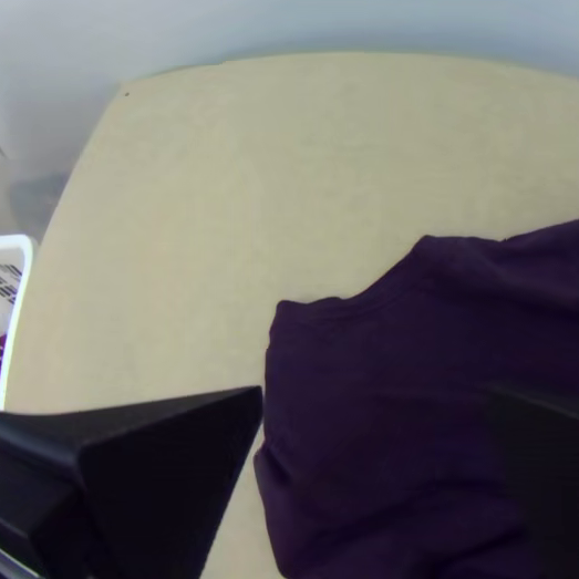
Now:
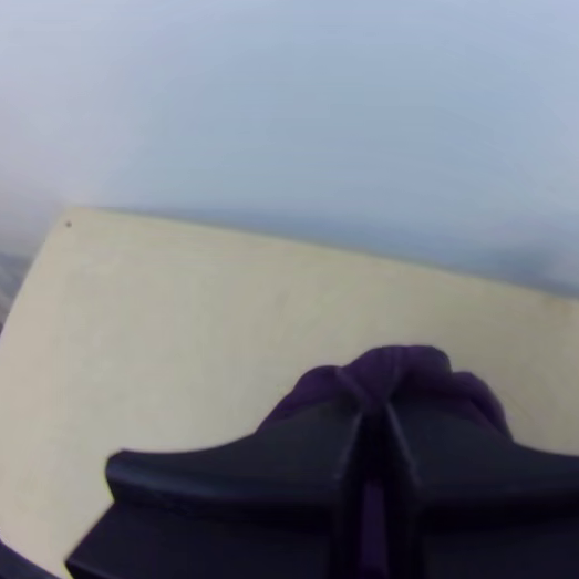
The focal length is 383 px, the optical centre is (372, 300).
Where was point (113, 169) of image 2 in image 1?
[166, 30]
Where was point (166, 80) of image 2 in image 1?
out of view
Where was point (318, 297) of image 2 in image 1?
[382, 86]
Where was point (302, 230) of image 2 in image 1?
[357, 48]
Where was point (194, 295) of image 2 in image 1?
[258, 102]
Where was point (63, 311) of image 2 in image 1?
[123, 152]
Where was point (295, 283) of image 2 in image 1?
[358, 79]
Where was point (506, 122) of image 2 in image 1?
out of view
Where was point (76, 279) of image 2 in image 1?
[136, 126]
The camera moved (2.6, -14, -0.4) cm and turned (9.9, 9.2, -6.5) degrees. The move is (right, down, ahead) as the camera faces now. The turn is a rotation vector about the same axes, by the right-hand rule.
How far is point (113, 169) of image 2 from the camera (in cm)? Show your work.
In image 1: (166, 30)
Lens distortion: too large to triangulate
Depth ≈ 31.9 cm
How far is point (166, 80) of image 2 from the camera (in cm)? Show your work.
In image 1: out of view, so can't triangulate
Depth ≈ 24.0 cm
